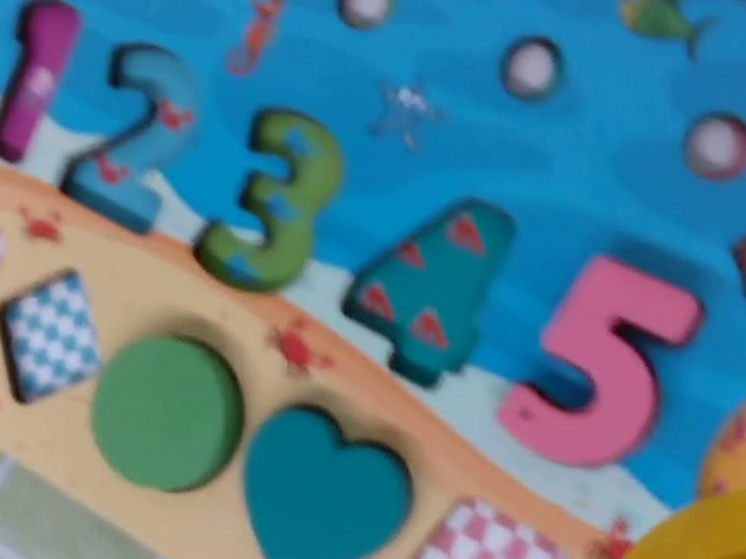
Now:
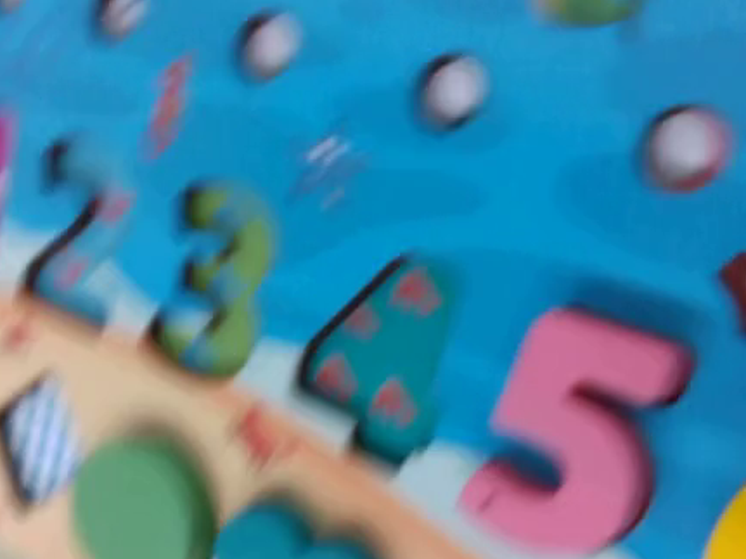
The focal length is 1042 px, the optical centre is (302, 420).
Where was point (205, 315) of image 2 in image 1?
[256, 232]
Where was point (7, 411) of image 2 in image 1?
[13, 303]
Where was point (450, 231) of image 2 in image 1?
[511, 186]
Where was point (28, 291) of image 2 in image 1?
[61, 188]
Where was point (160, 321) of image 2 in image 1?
[207, 232]
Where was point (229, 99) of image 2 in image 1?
[314, 43]
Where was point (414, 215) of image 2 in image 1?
[480, 169]
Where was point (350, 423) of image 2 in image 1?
[389, 343]
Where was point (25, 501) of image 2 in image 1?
[21, 394]
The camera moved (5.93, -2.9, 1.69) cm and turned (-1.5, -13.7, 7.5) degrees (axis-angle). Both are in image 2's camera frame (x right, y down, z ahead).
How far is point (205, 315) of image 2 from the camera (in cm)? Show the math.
In image 1: (256, 232)
Lens distortion: small
With the camera's turn undone = (256, 232) rotated by (1.5, 13.7, -7.5) degrees = (481, 192)
Shift in x = 481 − 205 = 276 px
Pixels from centre = 481 − 302 = 179 px
Depth = (focal length × move right − pixels from centre × move ahead) / shift = (1042 × 5.93 − 179 × 1.69) / 276 = (6179.06 − 302.51) / 276 = 5876.55 / 276 = 21.3 cm
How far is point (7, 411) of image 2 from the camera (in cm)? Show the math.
In image 1: (13, 303)
Lens distortion: small
With the camera's turn undone = (13, 303) rotated by (1.5, 13.7, -7.5) degrees = (254, 302)
Shift in x = 254 − 7 = 247 px
Pixels from centre = 254 − 302 = -48 px
Depth = (focal length × move right − pixels from centre × move ahead) / shift = (1042 × 5.93 − (-48) × 1.69) / 247 = (6179.06 − (-81.12)) / 247 = 6260.18 / 247 = 25.3 cm
